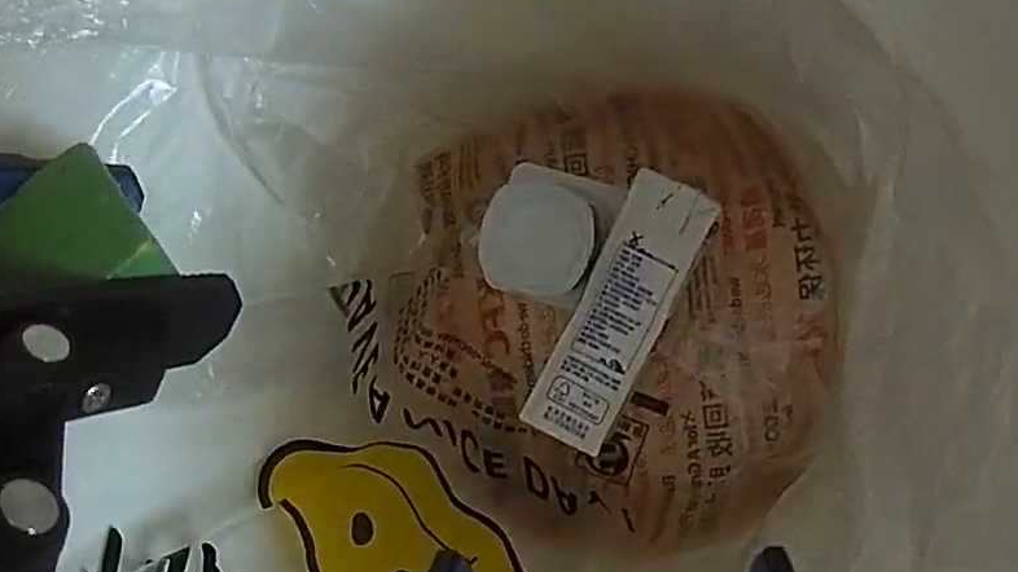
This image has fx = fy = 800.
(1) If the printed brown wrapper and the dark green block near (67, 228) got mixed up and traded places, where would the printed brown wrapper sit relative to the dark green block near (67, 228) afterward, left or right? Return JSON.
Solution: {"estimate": "left"}
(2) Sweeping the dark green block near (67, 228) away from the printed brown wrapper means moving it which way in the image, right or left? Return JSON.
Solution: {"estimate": "left"}
